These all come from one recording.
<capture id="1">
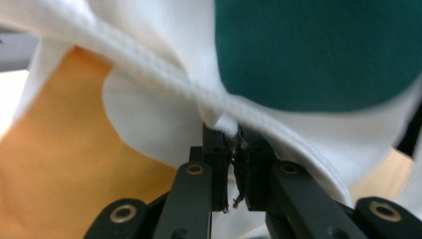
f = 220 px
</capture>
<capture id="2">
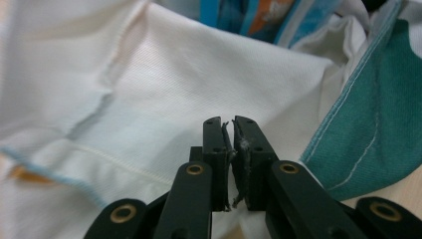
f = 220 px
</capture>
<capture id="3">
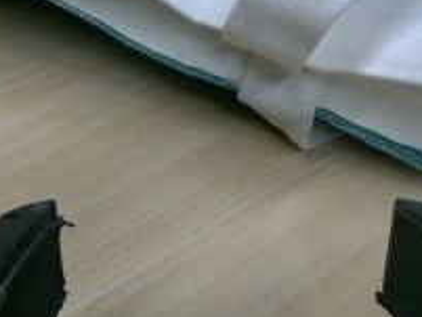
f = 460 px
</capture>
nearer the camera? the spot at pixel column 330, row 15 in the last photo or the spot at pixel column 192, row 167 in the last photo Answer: The spot at pixel column 330, row 15 in the last photo
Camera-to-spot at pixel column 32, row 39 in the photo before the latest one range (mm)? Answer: 200 millimetres
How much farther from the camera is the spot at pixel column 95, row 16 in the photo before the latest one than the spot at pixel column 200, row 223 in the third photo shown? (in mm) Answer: 79 millimetres
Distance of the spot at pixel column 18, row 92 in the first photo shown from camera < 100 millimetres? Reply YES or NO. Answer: NO
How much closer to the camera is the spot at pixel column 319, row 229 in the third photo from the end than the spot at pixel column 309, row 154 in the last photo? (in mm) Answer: 103 millimetres
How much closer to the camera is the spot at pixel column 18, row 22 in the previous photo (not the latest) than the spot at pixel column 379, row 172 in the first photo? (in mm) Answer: 108 millimetres
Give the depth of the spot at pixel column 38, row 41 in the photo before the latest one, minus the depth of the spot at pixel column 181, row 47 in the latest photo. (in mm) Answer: 55 millimetres
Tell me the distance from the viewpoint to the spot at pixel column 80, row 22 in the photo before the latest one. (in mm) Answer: 213 millimetres
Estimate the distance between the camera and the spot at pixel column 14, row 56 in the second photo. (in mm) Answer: 189 millimetres
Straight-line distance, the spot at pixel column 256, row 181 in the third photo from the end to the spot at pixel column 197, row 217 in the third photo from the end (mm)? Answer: 32 millimetres
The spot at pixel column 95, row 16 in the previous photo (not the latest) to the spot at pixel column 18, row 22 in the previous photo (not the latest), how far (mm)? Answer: 69 millimetres
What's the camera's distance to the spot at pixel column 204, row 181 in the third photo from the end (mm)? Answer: 65 millimetres
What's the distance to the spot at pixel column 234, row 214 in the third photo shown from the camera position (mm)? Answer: 138 millimetres
